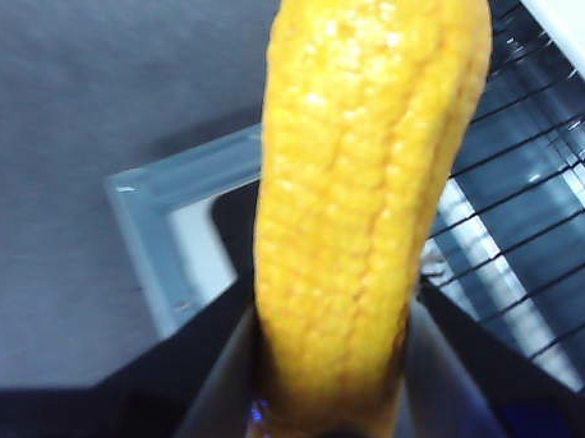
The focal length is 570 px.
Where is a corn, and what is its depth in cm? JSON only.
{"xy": [362, 161], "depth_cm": 9.1}
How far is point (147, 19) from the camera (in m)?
0.42
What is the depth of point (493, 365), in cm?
8.9
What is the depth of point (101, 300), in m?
0.33
